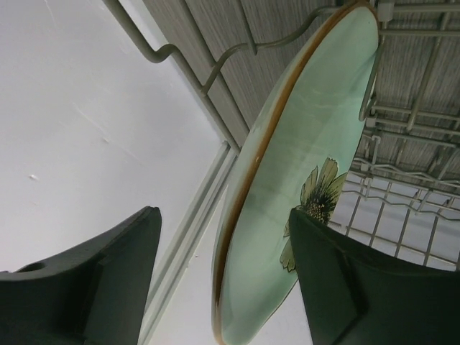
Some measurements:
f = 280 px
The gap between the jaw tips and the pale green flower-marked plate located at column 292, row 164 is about 4.3 cm.
